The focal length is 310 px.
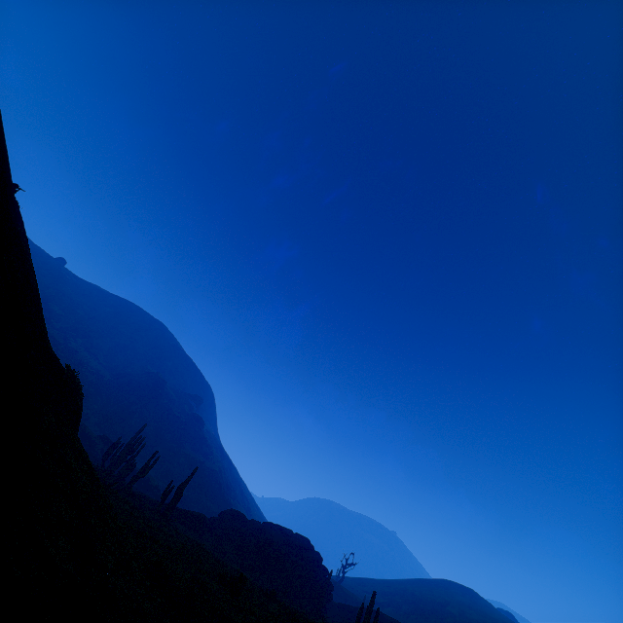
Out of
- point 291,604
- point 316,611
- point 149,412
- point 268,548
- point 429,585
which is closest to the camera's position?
point 291,604

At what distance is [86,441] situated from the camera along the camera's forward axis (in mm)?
41906

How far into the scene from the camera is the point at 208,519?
35062 mm

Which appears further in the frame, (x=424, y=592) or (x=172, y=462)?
(x=424, y=592)

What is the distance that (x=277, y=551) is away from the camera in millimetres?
29344

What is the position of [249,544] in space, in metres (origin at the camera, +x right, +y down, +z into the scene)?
(-5.85, 22.08, 29.50)

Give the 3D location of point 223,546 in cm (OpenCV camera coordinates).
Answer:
(-840, 2243, 2972)

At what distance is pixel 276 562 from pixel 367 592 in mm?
56772

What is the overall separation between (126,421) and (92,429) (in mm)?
8530

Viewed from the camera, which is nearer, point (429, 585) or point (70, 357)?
point (70, 357)

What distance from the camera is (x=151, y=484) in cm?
4394

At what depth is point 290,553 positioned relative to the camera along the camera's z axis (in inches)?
1190

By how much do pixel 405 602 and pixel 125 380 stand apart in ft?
258

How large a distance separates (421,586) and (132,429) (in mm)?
75672

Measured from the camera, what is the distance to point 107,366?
78.2m

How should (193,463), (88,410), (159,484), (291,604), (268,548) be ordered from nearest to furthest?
1. (291,604)
2. (268,548)
3. (159,484)
4. (88,410)
5. (193,463)

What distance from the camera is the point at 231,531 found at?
32219 millimetres

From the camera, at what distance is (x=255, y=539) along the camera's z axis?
30172 mm

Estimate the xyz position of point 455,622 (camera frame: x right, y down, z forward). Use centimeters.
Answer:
(2702, 5853, 5862)

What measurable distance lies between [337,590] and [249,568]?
45.2 meters

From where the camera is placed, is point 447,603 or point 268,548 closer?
point 268,548

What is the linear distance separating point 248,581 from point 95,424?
5259cm

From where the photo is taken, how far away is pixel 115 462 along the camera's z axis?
3291cm
